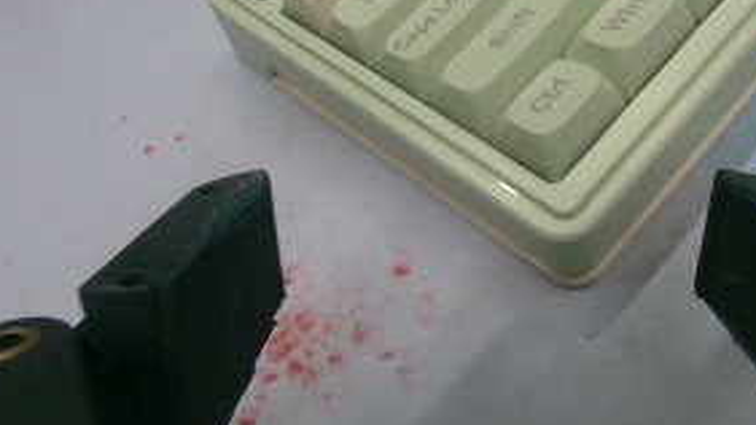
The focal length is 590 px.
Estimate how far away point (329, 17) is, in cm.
14.7
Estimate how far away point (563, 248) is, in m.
0.113
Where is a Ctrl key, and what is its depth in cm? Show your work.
Pixel: (569, 103)
Endpoints: (519, 161), (596, 71)
Span in the image = √((596 − 519)² + (161 − 71)²) = 118 px
Actual span ≈ 2.2 cm
Distance = focal length × actual span / span in the image = 590 × 2.2 / 118 = 11.0 cm
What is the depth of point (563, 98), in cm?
11.2
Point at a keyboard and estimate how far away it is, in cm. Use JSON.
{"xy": [536, 57], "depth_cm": 12.1}
